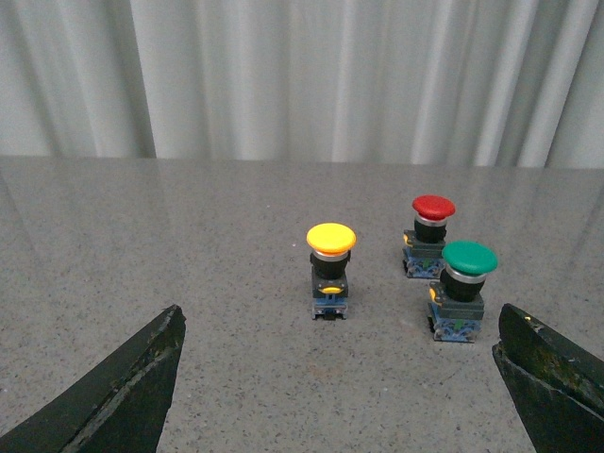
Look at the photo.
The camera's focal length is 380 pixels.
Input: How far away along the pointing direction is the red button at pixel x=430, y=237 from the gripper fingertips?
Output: Still 22.3 centimetres.
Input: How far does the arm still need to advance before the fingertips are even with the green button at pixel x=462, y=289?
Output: 13.5 centimetres forward.
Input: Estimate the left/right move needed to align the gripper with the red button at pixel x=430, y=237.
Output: 11.2 centimetres to the right, more or less.
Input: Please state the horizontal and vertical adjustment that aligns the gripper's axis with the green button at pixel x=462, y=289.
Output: To line the gripper up with the green button at pixel x=462, y=289 in its own frame, it should move 10.7 centimetres to the right and 10.0 centimetres down.
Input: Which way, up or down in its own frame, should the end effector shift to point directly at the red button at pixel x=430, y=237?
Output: In the gripper's frame, pointing straight at the red button at pixel x=430, y=237 requires the gripper to move down.
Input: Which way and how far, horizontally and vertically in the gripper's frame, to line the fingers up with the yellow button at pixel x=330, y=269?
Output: It's 1.4 centimetres to the right and 10.2 centimetres down.
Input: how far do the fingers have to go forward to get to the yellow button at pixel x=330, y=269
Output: Looks like 16.1 centimetres.
